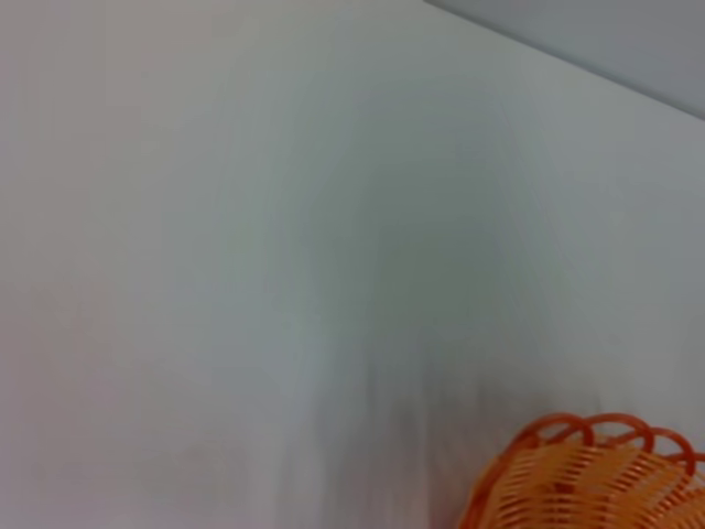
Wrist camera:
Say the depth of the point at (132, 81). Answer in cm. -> approximately 24.5 centimetres
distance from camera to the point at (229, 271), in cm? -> approximately 23.9 centimetres
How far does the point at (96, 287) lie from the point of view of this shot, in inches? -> approximately 8.4 inches
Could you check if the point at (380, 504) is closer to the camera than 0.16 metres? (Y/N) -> N
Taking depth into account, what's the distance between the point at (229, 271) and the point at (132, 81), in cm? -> approximately 7.8 centimetres
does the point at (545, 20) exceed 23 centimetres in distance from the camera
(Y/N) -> Y
